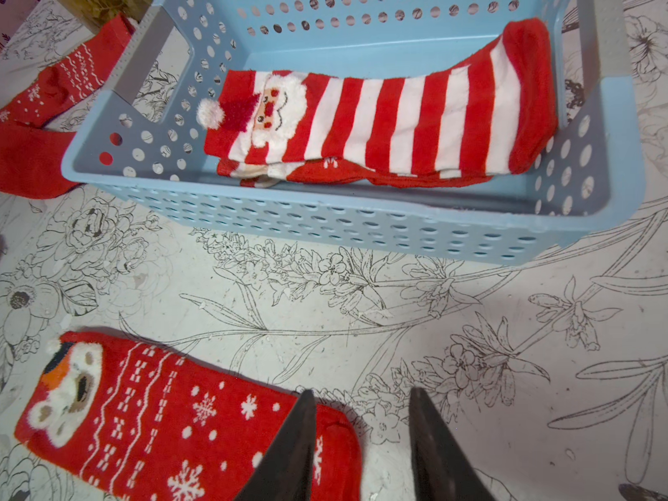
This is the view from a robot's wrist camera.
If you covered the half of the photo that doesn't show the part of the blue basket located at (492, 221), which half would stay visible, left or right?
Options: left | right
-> right
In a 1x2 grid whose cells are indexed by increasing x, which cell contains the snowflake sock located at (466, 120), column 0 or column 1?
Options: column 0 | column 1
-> column 1
